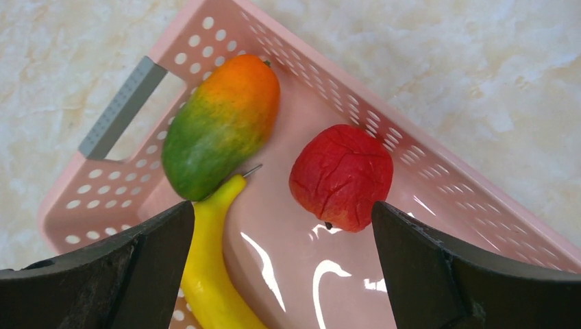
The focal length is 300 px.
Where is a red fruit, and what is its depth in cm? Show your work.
Pixel: (342, 171)
Edges: (316, 217), (368, 135)
Span in the image = √((368 - 316)² + (217 - 135)²) = 97 px
Physical span ≈ 5.9 cm
Depth = focal length × physical span / span in the image = 300 × 5.9 / 97 = 18.2 cm
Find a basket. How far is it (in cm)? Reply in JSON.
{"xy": [305, 269], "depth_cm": 23.5}
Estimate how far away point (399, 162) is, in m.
0.216
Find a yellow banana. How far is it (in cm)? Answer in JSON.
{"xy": [220, 308], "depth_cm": 21.2}
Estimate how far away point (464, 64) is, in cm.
21.5
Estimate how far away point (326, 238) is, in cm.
23.2
